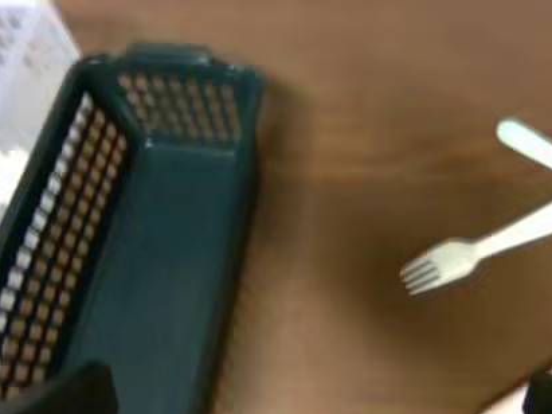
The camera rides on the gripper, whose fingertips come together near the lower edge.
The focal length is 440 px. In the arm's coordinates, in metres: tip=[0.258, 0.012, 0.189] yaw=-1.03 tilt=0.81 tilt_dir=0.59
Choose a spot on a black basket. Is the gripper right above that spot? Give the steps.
Black basket: at (102, 286)
Where the gripper would land: (331, 409)
Gap right in the image ~ -0.163 m
Gap up in the image ~ 0.079 m
Image right, in the arm's axes = (cos(yaw), sin(yaw)) = (cos(-1.03), sin(-1.03)) = (0.515, -0.857)
Image up, in the arm's axes = (-sin(yaw), cos(yaw)) = (0.857, 0.515)
Move = gap right * image right + gap up * image up = -0.163 * (0.515, -0.857) + 0.079 * (0.857, 0.515) = (-0.016, 0.180) m
Goal = tip + move = (0.258, 0.012) + (-0.016, 0.180) = (0.242, 0.192) m
Length of the move = sqrt((-0.016)**2 + 0.180**2) = 0.181 m
Lined up (within 0.02 m)? 0.181 >= 0.02, so no
